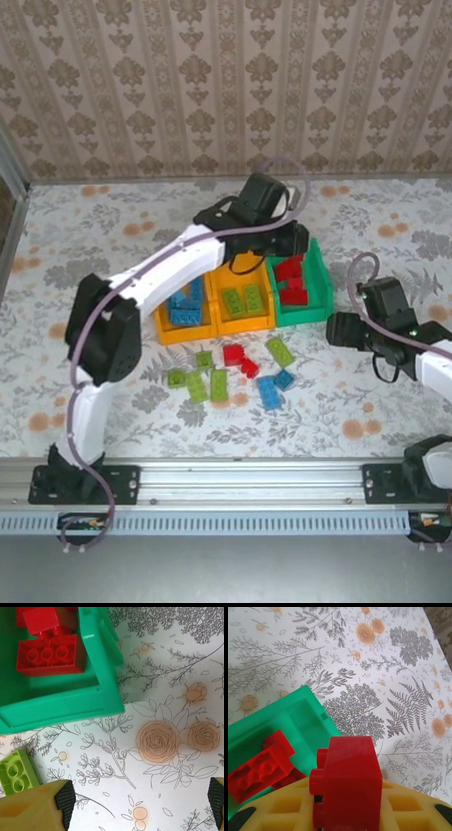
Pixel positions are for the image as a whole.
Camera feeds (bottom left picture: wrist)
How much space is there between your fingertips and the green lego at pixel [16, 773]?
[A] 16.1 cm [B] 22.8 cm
A
